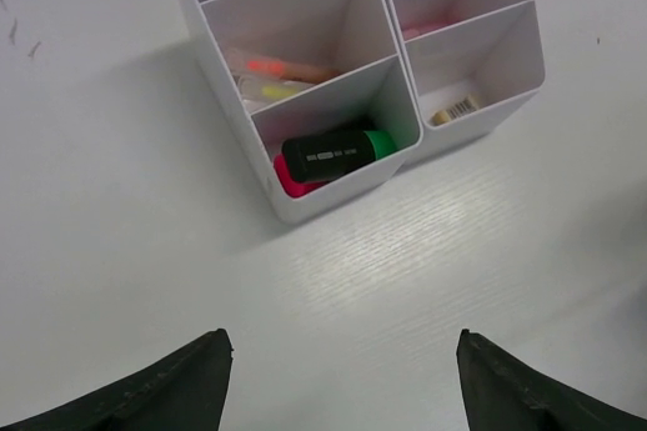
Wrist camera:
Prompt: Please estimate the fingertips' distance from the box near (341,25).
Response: Approximately 246 mm.

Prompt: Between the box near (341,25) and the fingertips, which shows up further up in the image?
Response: The box near (341,25).

